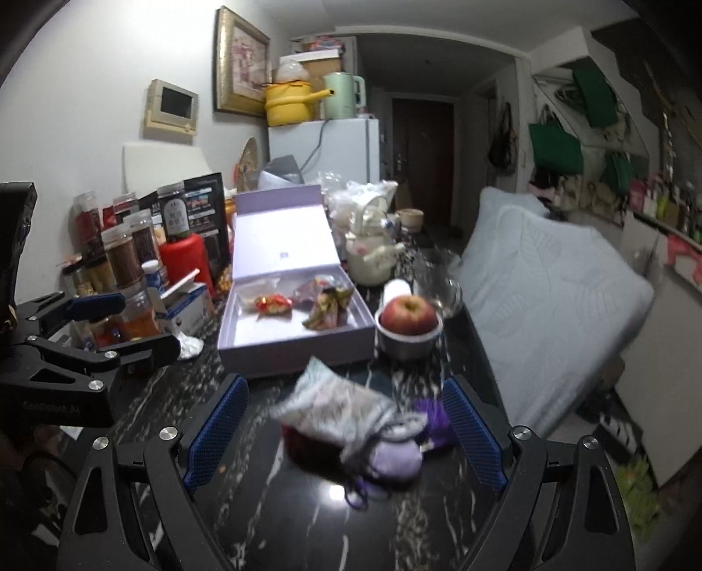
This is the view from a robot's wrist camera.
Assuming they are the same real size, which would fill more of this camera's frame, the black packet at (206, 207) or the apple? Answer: The apple.
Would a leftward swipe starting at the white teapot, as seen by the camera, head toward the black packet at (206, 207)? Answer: Yes.
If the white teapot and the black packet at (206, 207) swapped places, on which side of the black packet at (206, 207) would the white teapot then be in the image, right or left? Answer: Left.
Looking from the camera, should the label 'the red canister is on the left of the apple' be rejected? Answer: No.
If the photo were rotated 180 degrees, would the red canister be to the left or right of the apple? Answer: Right.
